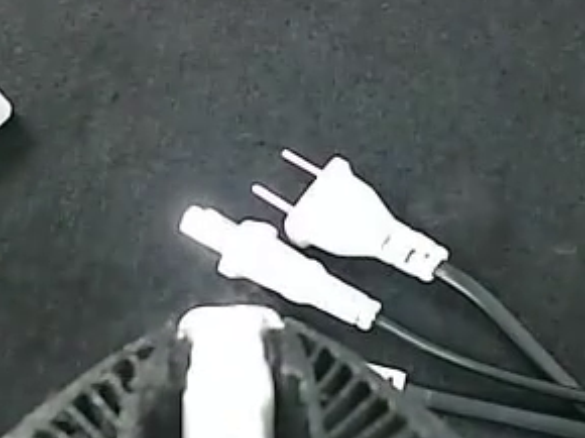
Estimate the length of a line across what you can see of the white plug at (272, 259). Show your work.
True span ~ 5.2 cm
Edges: (181, 224), (376, 300)
Span in the image = sqrt((376 - 181)**2 + (300 - 224)**2) = 209 px
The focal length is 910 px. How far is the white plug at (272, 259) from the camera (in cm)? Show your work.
Depth = focal length * true span / span in the image = 910 * 5.2 / 209 = 22.6 cm
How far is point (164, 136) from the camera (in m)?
0.240
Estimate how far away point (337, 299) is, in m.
0.217
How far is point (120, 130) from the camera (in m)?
0.241
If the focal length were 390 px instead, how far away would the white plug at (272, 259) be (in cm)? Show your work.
Depth = focal length * true span / span in the image = 390 * 5.2 / 209 = 9.7 cm
